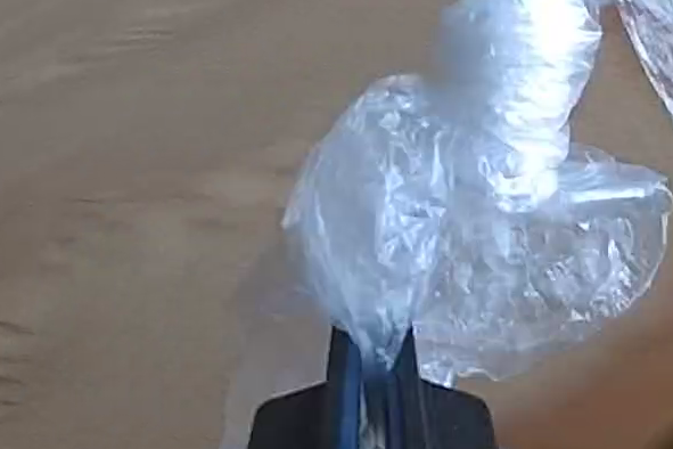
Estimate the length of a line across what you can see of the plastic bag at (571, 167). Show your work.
Real size ≈ 6.0 cm
Edges: (438, 34), (663, 259)
Size in the image = √((663 − 438)² + (259 − 34)²) = 318 px
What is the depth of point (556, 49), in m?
0.124
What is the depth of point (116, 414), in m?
0.260
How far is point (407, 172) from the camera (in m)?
0.118
